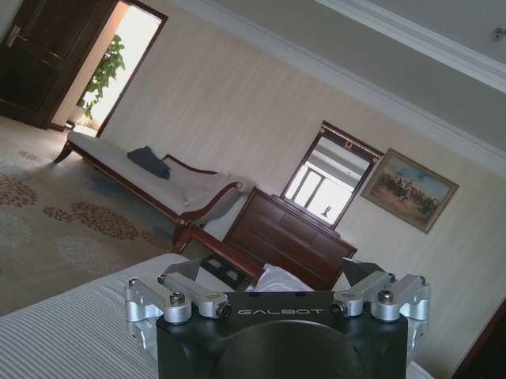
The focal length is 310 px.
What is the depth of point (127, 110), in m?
3.793
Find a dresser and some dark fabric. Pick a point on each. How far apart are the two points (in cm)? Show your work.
Dresser: pixel (271, 232), depth ≈ 302.3 cm
Dark fabric: pixel (143, 157), depth ≈ 338.6 cm
Difference in the image plane ≈ 157.0 cm
Depth difference = 338.6 - 302.3 = 36.3 cm
Total distance = √(difference in the image plane² + depth difference²) = √(157.0² + 36.3²) = 161.1 cm
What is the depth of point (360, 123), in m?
3.377
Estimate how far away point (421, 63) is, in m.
2.531
